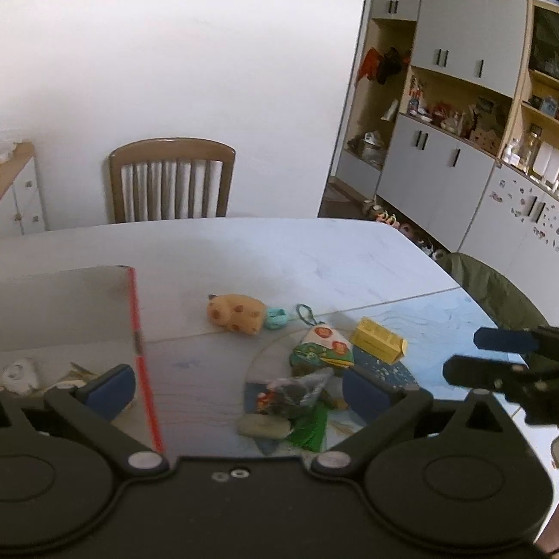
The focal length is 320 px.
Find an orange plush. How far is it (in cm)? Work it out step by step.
Location: (234, 316)
Edges: (206, 307), (266, 319)
Apparent size = √((266 − 206)² + (319 − 307)²) = 61 px
Actual size ≈ 7.7 cm
Distance = focal length × actual size ÷ apparent size = 320 × 7.7 ÷ 61 = 40.4 cm
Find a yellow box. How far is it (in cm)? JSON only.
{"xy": [378, 340], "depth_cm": 40.0}
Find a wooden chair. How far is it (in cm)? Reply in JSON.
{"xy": [170, 180], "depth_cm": 111.9}
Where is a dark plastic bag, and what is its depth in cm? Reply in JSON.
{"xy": [290, 394], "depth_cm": 30.4}
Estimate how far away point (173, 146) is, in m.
1.009
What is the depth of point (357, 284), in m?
0.540
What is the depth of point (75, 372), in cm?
30.1
